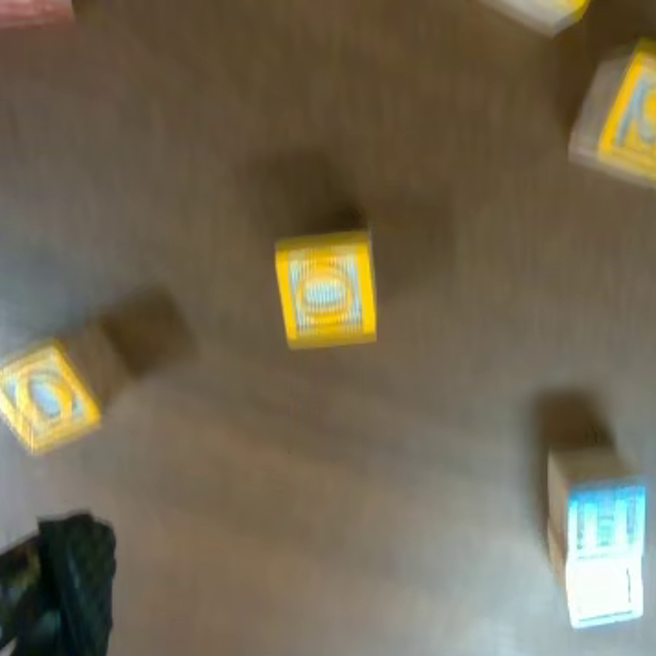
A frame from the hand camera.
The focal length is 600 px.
### Side of the yellow block @ (322, 263) with respect to the end effector: left or right? Reply in plain English.
From what I can see, left.

### How far in front of the end effector tip, along its axis, is the yellow block @ (322, 263)? Reply in plain English.
11.3cm from the fingertips.

### wrist camera vertical offset from the gripper axis to the yellow block @ (322, 263)
Reply in plain English.
It's 0.7cm up.

